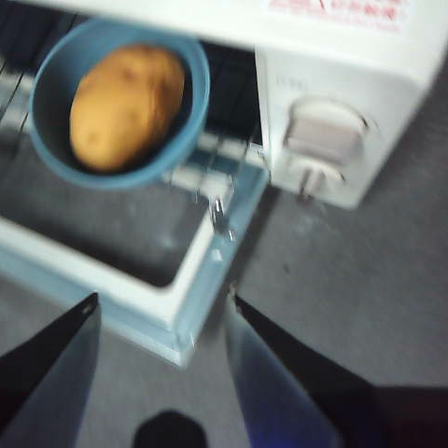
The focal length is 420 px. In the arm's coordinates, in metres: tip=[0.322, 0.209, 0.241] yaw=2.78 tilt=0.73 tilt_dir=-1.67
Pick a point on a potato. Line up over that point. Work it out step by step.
Potato: at (123, 105)
Going straight down, the gripper lands at: (222, 343)
Gap right in the image ≈ -0.046 m
Gap up in the image ≈ 0.138 m
Image right, in the arm's axes = (cos(yaw), sin(yaw)) = (cos(2.78), sin(2.78)) = (-0.935, 0.354)
Image up, in the arm's axes = (-sin(yaw), cos(yaw)) = (-0.354, -0.935)
Move = gap right × image right + gap up × image up = -0.046 × (-0.935, 0.354) + 0.138 × (-0.354, -0.935) = (-0.006, -0.145) m
Goal = tip + move = (0.322, 0.209) + (-0.006, -0.145) = (0.316, 0.064) m
Length of the move = √((-0.006)² + (-0.145)²) = 0.145 m
Lined up before moving (within 0.02 m)? 0.145 ≥ 0.02, so no
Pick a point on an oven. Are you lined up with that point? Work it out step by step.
Oven: at (343, 104)
Going straight down, the gripper lands at: (222, 343)
Gap right in the image ≈ 0.072 m
Gap up in the image ≈ 0.095 m
Image right, in the arm's axes = (cos(yaw), sin(yaw)) = (cos(2.78), sin(2.78)) = (-0.935, 0.354)
Image up, in the arm's axes = (-sin(yaw), cos(yaw)) = (-0.354, -0.935)
Move = gap right × image right + gap up × image up = 0.072 × (-0.935, 0.354) + 0.095 × (-0.354, -0.935) = (-0.101, -0.063) m
Goal = tip + move = (0.322, 0.209) + (-0.101, -0.063) = (0.221, 0.146) m
Length of the move = √((-0.101)² + (-0.063)²) = 0.119 m
Lined up (within 0.02 m)? 0.119 ≥ 0.02, so no
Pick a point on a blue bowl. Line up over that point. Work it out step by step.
Blue bowl: at (45, 122)
Going straight down, the gripper lands at: (222, 343)
Gap right in the image ≈ -0.108 m
Gap up in the image ≈ 0.141 m
Image right, in the arm's axes = (cos(yaw), sin(yaw)) = (cos(2.78), sin(2.78)) = (-0.935, 0.354)
Image up, in the arm's axes = (-sin(yaw), cos(yaw)) = (-0.354, -0.935)
Move = gap right × image right + gap up × image up = -0.108 × (-0.935, 0.354) + 0.141 × (-0.354, -0.935) = (0.051, -0.170) m
Goal = tip + move = (0.322, 0.209) + (0.051, -0.170) = (0.373, 0.039) m
Length of the move = √(0.051² + (-0.170)²) = 0.177 m
Lined up before moving (within 0.02 m)? 0.177 ≥ 0.02, so no
